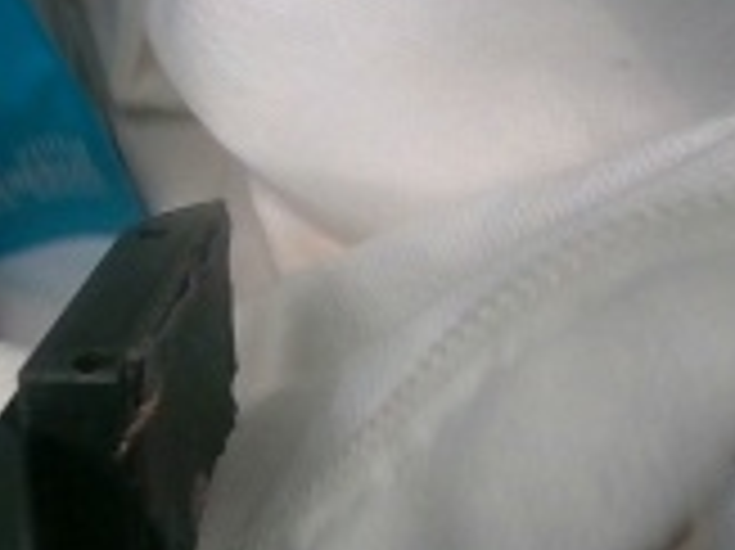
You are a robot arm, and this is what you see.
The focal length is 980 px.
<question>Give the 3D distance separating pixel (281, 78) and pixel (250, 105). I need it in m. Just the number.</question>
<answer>0.008</answer>
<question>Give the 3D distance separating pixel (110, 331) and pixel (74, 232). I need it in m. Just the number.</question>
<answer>0.129</answer>
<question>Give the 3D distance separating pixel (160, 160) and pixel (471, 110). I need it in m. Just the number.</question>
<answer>0.068</answer>
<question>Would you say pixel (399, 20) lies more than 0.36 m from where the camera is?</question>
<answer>No</answer>
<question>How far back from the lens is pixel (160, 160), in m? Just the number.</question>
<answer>0.198</answer>
